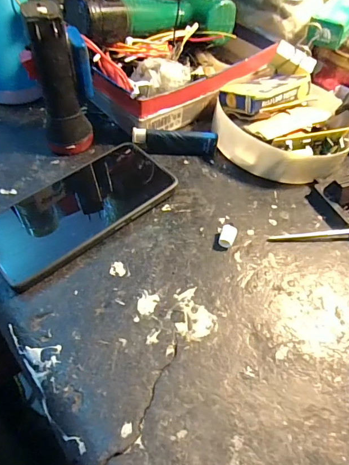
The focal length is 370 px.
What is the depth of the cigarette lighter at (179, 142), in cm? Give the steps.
Endpoints: (132, 139), (216, 145)
True size ~ 8.2 cm
Apparent size = sqrt((216 - 132)**2 + (145 - 139)**2) = 84 px
Distance from the camera = focal length * true size / apparent size = 370 * 8.2 / 84 = 36.1 cm
